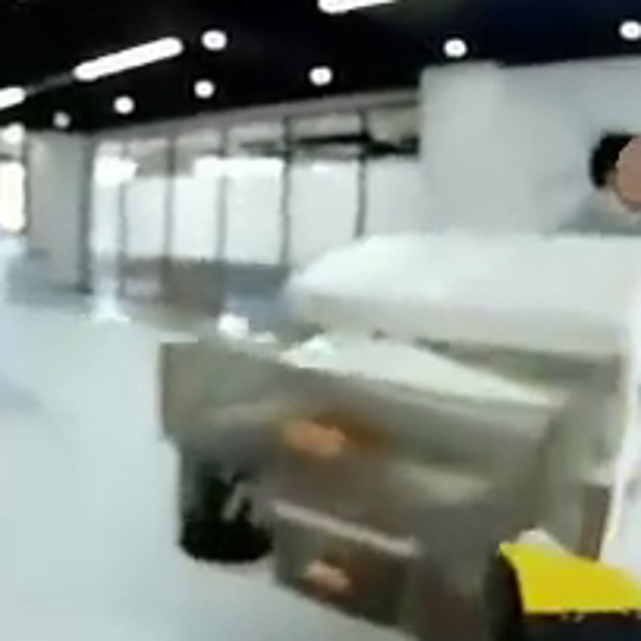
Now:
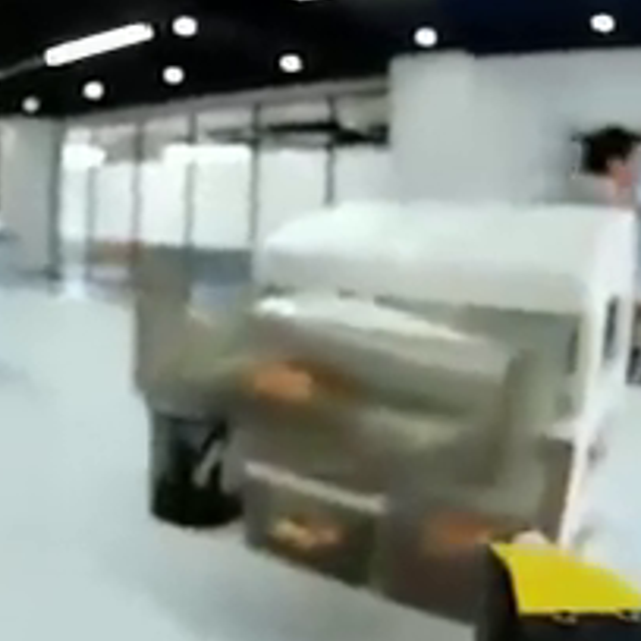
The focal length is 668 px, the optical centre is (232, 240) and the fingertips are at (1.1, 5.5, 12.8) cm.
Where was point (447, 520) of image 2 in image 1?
[477, 554]
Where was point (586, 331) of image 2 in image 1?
[626, 369]
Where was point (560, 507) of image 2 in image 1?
[595, 549]
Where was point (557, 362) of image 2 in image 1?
[594, 404]
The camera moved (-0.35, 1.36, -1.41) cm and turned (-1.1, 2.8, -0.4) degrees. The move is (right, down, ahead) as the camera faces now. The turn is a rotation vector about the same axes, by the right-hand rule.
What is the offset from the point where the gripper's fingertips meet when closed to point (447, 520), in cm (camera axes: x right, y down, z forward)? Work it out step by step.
Match in image 1: (477, 554)
Lens distortion: too large to triangulate
Depth ~ 34.5 cm
Right of the camera ~ 12.4 cm
Down from the camera ~ 16.1 cm
From the fingertips = (right, down, depth) - fingertips = (12.4, 16.1, 34.5) - (1.1, 5.5, 12.8) = (11.3, 10.6, 21.7) cm
Between the fingers? no
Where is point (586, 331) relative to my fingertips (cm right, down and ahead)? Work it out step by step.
Match in image 1: (626, 369)
Lens distortion: too large to triangulate
Depth ~ 30.2 cm
Right of the camera ~ 17.9 cm
Down from the camera ~ 4.6 cm
From the fingertips = (right, down, depth) - fingertips = (17.9, 4.6, 30.2) - (1.1, 5.5, 12.8) = (16.8, -0.9, 17.4) cm
Between the fingers? no
